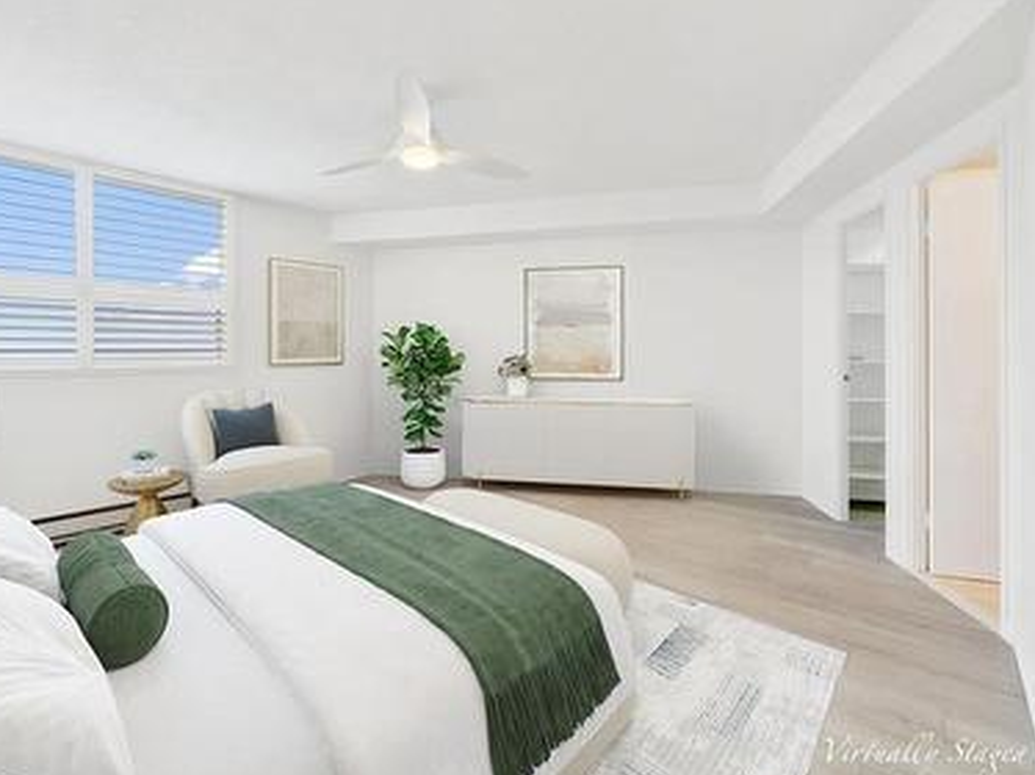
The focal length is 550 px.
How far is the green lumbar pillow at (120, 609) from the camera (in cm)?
125.8
